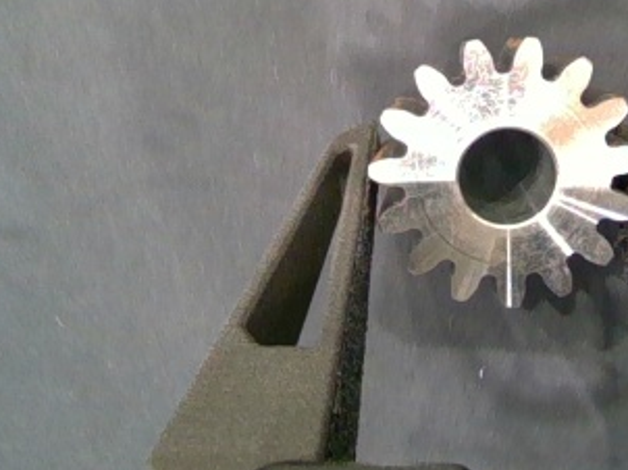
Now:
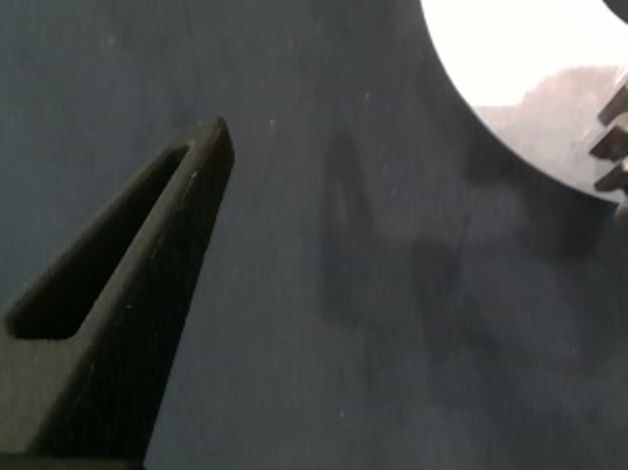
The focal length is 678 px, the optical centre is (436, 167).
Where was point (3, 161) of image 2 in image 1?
out of view
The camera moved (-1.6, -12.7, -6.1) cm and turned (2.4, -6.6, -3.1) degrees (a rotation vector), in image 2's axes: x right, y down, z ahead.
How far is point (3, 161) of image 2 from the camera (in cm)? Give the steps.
Match in image 1: out of view, so can't triangulate
Depth ≈ 21.1 cm
